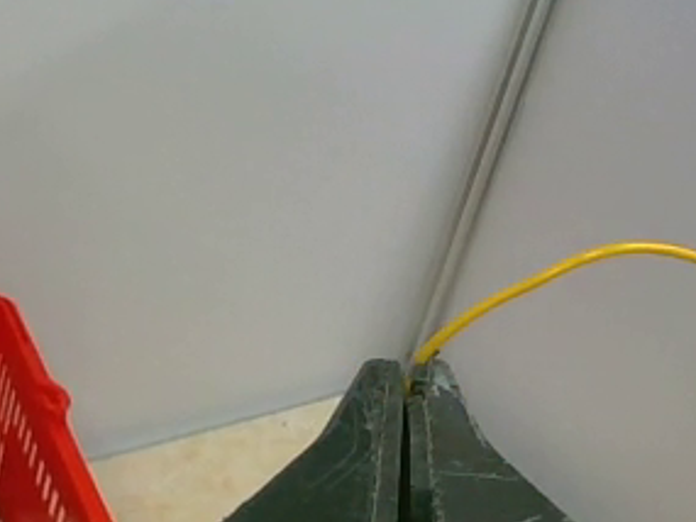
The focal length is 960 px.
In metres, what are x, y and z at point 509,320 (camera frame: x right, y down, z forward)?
(0.197, 0.073, 1.155)

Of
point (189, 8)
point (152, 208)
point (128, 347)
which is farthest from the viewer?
point (128, 347)

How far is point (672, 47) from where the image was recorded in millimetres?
948

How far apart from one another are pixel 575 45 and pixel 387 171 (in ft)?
0.820

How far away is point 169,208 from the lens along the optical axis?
89.9 cm

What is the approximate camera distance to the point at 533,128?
1.092 meters

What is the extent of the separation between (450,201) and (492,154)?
7.7cm

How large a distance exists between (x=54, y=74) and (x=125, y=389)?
357mm

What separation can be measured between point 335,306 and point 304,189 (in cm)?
18.3

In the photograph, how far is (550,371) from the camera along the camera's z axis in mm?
1113

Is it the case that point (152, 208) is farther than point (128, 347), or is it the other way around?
point (128, 347)

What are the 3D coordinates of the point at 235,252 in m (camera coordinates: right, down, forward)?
(-0.113, -0.009, 0.980)

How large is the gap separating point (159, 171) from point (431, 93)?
325 millimetres

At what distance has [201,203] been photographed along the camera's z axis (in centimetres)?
92.0

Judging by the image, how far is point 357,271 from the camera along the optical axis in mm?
1119

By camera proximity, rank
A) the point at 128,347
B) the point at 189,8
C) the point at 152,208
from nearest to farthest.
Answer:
the point at 189,8 < the point at 152,208 < the point at 128,347

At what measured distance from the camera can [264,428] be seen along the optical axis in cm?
110.6

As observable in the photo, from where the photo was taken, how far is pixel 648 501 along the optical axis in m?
1.031

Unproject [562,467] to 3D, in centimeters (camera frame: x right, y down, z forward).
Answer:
(25.9, 24.8, 113.5)

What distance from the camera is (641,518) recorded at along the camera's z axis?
1040 millimetres

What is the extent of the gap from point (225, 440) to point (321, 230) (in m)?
0.258
